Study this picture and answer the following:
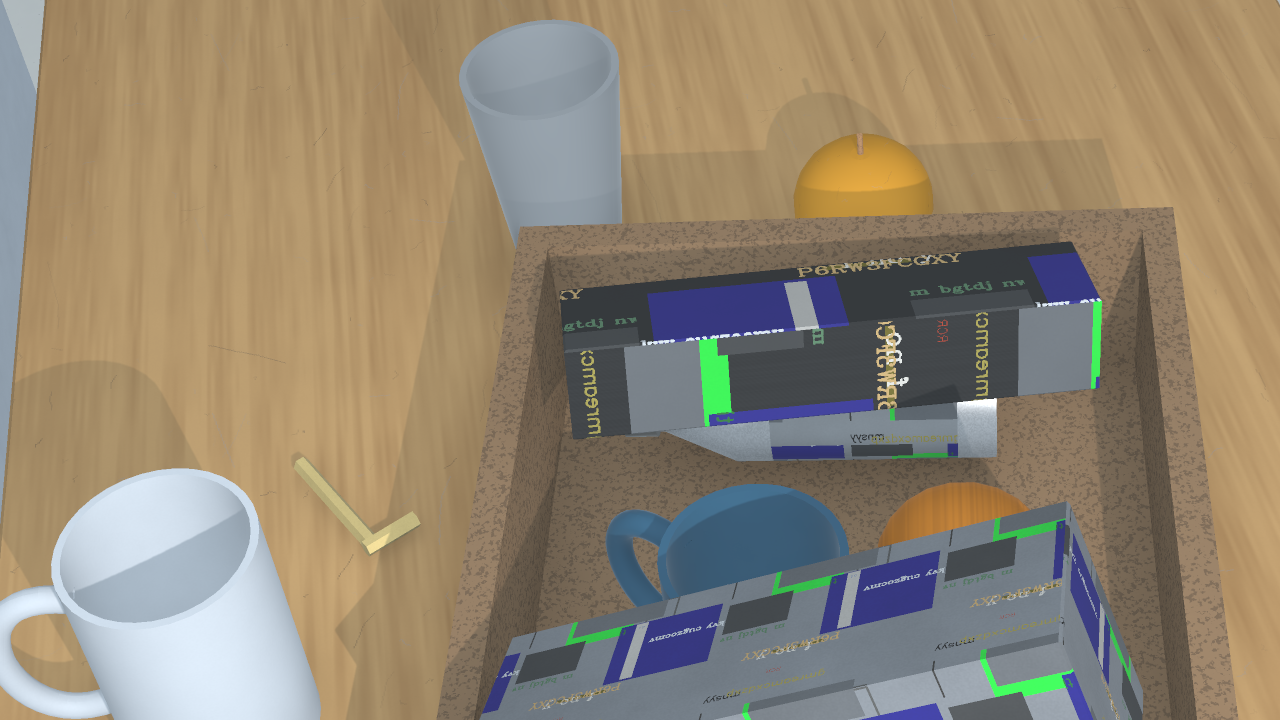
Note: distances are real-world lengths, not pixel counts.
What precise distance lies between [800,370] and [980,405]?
0.084m

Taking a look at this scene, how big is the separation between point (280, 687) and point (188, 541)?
66mm

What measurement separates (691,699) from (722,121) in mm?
458

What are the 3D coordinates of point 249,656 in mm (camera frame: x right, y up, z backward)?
(-136, -103, -801)

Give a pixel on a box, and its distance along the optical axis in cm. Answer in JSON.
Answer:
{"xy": [830, 339], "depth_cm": 83.5}

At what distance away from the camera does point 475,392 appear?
3.207 feet

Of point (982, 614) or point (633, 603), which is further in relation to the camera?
point (633, 603)

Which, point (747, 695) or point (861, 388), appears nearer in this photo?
point (747, 695)

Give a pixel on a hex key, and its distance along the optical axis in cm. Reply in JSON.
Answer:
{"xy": [351, 516], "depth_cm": 92.7}

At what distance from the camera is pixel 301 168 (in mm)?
1097

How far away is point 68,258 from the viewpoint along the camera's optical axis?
1069mm

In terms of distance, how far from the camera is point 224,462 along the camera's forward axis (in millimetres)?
964

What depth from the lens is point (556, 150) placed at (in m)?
0.956

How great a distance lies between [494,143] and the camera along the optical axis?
0.962 meters

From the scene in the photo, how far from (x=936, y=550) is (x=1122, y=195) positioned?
14.44 inches

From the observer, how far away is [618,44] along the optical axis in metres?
1.138

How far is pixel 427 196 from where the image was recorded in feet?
3.517

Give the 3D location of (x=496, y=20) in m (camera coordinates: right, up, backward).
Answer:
(-0.073, 0.172, -1.163)

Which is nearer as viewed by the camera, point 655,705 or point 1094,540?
point 655,705
